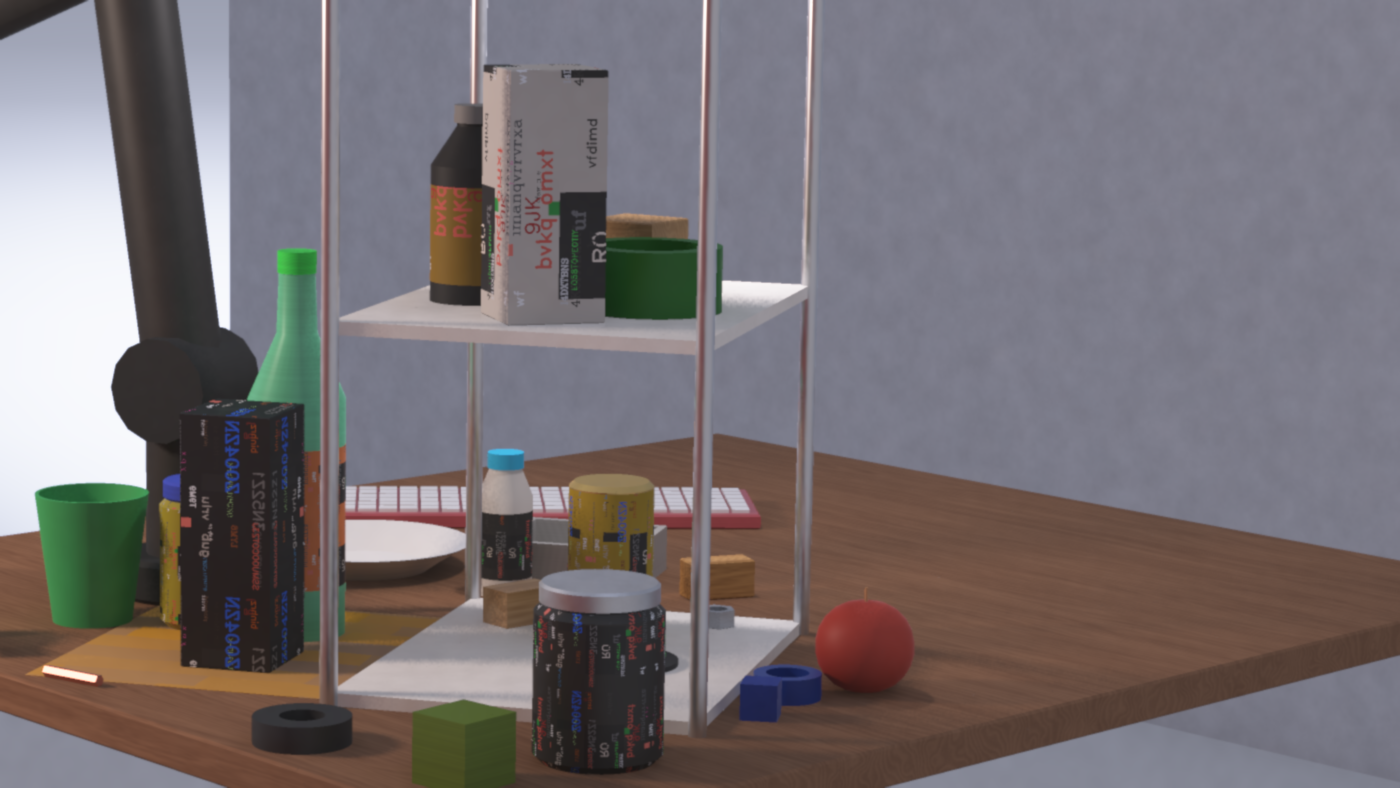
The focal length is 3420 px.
Query: I'm about to grab the cup. How wide is it?
Result: 0.07 metres.
Query: From this vantage point, how far off is the cup?
Result: 2.67 metres.
Query: How far off is the driver bit from whoever took this picture?
Result: 2.51 metres.
Query: How far away does the roll of tape at 302,728 sit from the point where this was shot?
Result: 2.32 metres.
